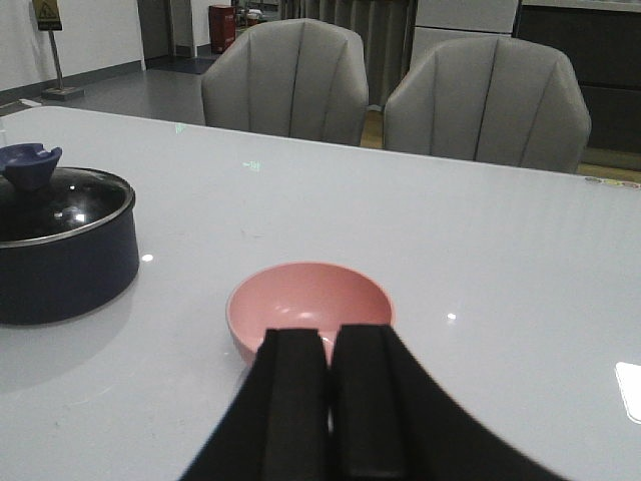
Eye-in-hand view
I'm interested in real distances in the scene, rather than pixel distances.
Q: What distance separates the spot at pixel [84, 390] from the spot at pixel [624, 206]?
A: about 72.2 centimeters
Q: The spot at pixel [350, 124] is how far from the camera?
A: about 122.4 centimeters
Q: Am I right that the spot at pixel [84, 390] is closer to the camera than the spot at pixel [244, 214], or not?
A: yes
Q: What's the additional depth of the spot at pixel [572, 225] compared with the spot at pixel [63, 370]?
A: about 25.9 centimeters
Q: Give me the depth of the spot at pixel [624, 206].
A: about 71.8 centimeters
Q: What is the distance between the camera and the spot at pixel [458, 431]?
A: about 7.4 centimeters
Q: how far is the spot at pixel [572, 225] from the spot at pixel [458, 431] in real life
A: about 66.7 centimeters
